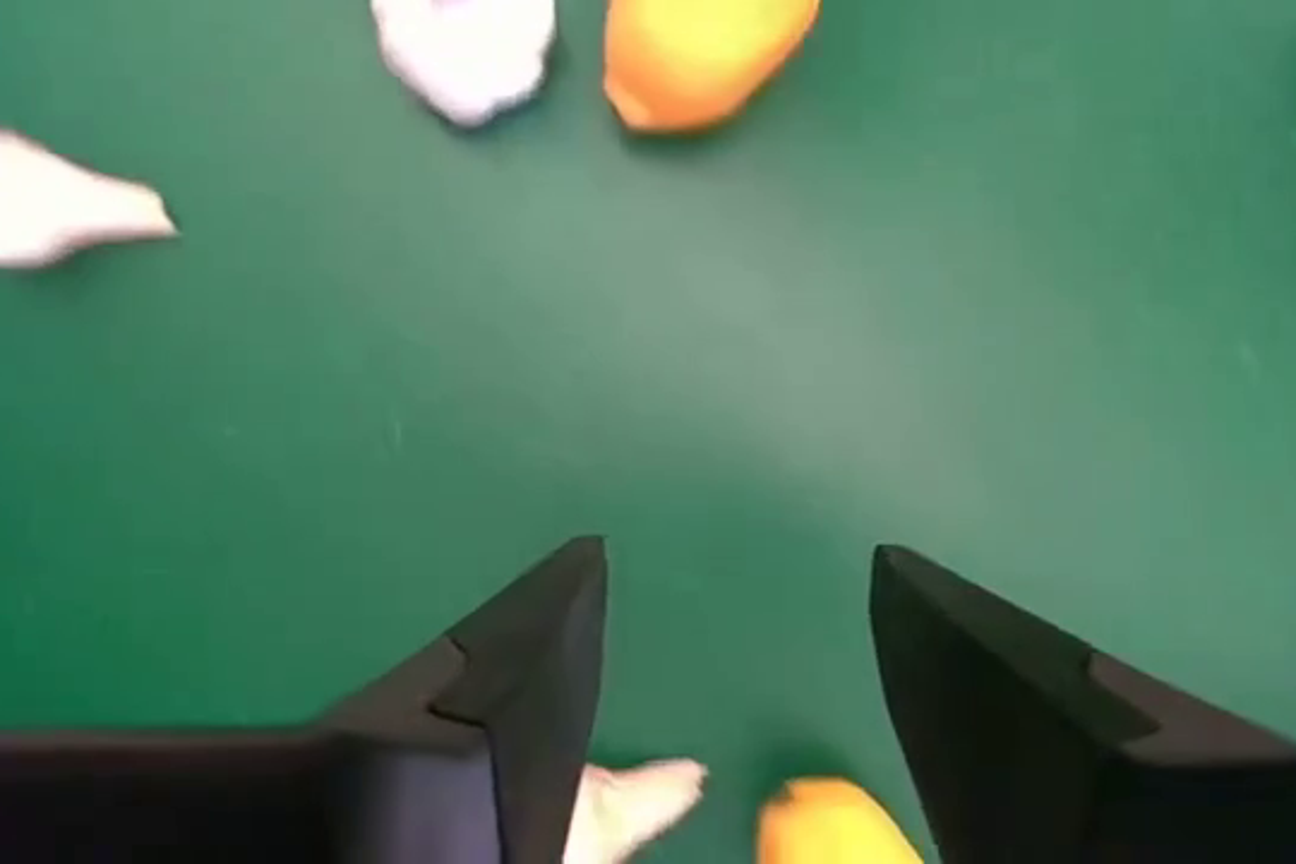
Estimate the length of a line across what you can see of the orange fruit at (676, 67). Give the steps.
True span ≈ 5.4 cm
Opposite edges: (603, 67), (781, 67)
Span in pixels = 781 - 603 = 178 px
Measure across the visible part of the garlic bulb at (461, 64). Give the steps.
True span ≈ 5.0 cm
Opposite edges: (387, 64), (546, 64)
Span in pixels = 546 - 387 = 159 px
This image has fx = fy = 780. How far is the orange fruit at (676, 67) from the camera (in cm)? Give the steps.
Distance from the camera = focal length · true span / span in pixels = 780 · 5.4 / 178 = 23.7 cm
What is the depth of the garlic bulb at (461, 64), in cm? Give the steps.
Distance from the camera = focal length · true span / span in pixels = 780 · 5.0 / 159 = 24.5 cm
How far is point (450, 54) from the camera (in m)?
0.243
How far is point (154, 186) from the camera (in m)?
0.274
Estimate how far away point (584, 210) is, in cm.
26.7
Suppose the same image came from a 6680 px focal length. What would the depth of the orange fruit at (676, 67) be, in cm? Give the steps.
Distance from the camera = focal length · true span / span in pixels = 6680 · 5.4 / 178 = 202.7 cm
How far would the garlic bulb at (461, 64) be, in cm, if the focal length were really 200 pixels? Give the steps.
Distance from the camera = focal length · true span / span in pixels = 200 · 5.0 / 159 = 6.3 cm
